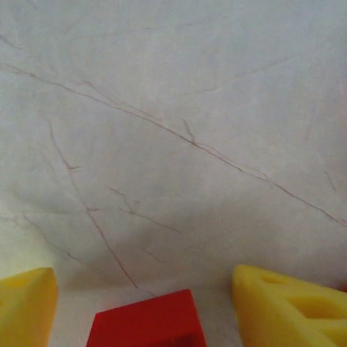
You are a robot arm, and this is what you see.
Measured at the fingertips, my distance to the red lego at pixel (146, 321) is 14mm.
